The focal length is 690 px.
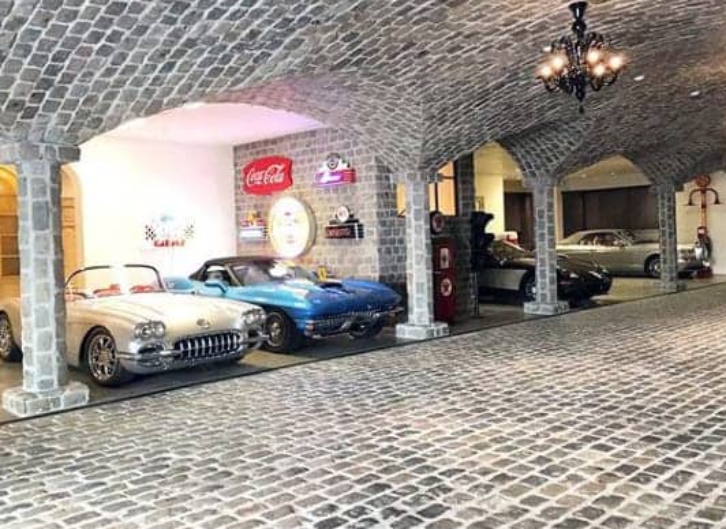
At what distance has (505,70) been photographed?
292 inches

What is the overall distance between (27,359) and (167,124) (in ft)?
15.8

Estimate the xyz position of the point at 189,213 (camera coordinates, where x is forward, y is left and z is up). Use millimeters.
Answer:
(11431, 2899, 852)

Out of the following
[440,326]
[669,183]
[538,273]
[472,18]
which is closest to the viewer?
[472,18]

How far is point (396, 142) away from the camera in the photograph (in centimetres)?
858

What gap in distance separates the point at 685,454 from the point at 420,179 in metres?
5.48

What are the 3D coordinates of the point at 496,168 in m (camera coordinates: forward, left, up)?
(17.19, -3.32, 2.40)

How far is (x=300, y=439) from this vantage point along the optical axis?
4.55 m

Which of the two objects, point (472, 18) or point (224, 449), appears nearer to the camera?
point (224, 449)

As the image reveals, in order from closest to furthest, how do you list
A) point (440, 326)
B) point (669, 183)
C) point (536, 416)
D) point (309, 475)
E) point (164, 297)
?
point (309, 475), point (536, 416), point (164, 297), point (440, 326), point (669, 183)

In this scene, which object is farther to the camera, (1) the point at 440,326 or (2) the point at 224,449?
(1) the point at 440,326

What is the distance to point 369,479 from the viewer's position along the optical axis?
3762 millimetres

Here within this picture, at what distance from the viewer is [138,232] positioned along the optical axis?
10687 mm

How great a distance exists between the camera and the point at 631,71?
8.54m

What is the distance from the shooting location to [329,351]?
8.09 m

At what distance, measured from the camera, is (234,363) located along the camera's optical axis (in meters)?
7.44

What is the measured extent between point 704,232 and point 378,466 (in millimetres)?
16849

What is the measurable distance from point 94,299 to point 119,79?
2.68 meters

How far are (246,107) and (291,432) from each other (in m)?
5.23

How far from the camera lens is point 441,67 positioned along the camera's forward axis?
22.8 feet

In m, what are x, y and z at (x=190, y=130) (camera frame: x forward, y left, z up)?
(10.14, 2.55, 1.99)

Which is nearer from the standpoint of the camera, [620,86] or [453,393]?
[453,393]

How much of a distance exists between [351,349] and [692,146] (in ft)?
30.8
